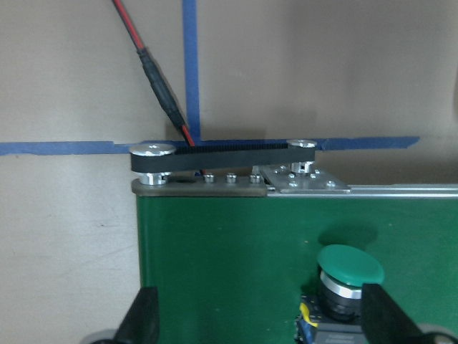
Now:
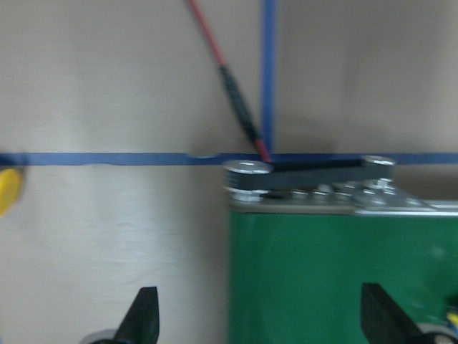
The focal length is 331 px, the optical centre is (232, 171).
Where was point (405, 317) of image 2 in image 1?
on the gripper
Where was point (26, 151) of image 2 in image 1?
out of view
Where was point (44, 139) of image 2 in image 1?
out of view
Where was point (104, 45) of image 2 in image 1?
out of view
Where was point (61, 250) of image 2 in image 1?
out of view
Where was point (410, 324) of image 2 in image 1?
on the gripper
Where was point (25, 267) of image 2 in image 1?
out of view
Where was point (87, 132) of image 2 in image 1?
out of view
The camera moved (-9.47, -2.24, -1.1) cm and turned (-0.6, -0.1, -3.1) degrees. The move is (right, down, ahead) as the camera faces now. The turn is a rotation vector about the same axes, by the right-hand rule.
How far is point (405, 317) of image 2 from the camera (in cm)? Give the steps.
Match in image 1: it moves with the camera, so can't triangulate
Estimated depth: about 11.5 cm
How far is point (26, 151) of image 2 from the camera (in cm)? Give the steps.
Match in image 1: out of view, so can't triangulate
Estimated depth: about 26.1 cm
